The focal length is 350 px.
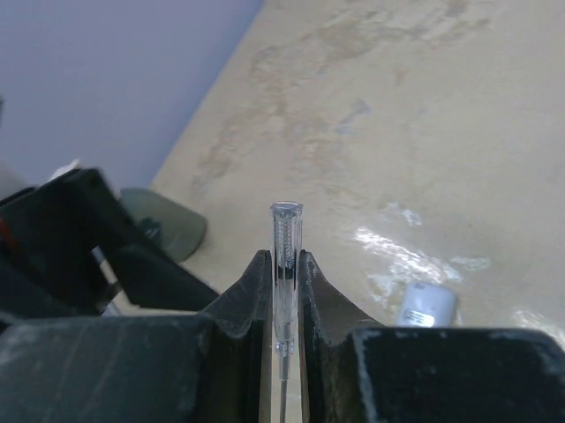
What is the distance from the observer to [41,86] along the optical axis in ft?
1.744

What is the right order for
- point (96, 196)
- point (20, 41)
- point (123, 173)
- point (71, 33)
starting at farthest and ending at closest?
point (123, 173) > point (71, 33) > point (20, 41) > point (96, 196)

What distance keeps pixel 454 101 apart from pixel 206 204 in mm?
379

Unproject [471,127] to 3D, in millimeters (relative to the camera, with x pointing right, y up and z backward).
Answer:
(194, 96, -367)

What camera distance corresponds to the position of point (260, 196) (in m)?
0.499

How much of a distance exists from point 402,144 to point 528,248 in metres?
0.173

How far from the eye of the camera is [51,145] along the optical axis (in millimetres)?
570

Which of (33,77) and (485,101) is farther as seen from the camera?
(33,77)

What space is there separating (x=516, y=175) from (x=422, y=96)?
0.486 ft

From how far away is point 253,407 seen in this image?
73mm

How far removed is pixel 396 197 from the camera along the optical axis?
38.5 cm

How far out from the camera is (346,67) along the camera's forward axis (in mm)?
500

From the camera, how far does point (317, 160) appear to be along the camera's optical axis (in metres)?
0.466

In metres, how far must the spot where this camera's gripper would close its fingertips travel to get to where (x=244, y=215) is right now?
0.361

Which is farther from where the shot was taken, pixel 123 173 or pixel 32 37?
pixel 123 173

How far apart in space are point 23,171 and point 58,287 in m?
0.480

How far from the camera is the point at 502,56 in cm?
37.6

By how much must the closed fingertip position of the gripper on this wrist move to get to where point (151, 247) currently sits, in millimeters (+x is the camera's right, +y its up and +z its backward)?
(-87, -1, -72)

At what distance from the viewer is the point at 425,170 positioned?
37.8cm

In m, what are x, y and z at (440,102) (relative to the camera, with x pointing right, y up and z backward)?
(0.175, 0.132, -0.398)

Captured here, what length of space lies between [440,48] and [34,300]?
0.473 m

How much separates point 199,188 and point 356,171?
0.920ft

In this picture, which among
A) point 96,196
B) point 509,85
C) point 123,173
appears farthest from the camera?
point 123,173

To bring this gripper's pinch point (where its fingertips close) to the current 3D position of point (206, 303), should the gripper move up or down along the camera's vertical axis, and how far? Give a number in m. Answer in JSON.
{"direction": "down", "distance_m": 0.038}

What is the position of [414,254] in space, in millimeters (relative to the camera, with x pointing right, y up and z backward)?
(127, -38, -352)

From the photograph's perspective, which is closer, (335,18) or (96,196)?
(96,196)

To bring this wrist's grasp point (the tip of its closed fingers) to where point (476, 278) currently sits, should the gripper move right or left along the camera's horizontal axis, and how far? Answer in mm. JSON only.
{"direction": "right", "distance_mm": 171}
